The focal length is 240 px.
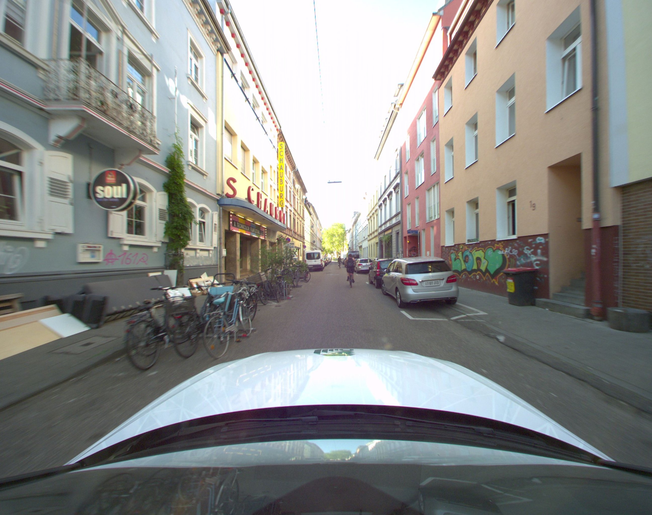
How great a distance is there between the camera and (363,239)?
52.0 meters

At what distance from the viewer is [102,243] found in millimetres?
6203

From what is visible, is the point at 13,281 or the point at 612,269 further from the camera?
the point at 612,269

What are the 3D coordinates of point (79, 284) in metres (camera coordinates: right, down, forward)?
(-5.78, 0.64, 5.60)

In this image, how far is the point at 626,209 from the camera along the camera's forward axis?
4.91 meters

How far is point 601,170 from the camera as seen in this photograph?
206 inches

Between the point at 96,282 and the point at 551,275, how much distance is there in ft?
38.5

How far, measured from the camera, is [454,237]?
11.7 m

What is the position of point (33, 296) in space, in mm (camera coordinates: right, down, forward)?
(-5825, 778, 4779)

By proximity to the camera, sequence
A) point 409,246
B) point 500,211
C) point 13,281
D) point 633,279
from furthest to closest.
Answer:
1. point 409,246
2. point 500,211
3. point 633,279
4. point 13,281

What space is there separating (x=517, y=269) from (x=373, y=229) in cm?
3119

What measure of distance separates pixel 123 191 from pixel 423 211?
15.4 metres

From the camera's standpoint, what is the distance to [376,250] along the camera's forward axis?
117 ft

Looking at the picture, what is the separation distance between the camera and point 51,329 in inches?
177

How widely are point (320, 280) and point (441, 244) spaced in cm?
779

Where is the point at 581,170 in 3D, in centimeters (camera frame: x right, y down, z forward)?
(580, -196, 564)

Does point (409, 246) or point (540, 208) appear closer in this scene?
point (540, 208)

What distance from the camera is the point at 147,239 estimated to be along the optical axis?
26.0ft

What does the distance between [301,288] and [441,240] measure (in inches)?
311

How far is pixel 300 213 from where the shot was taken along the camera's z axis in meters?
42.8

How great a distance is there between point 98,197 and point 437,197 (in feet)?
48.4

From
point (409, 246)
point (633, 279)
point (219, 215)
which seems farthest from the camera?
point (409, 246)

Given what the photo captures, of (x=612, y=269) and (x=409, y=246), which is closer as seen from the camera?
(x=612, y=269)
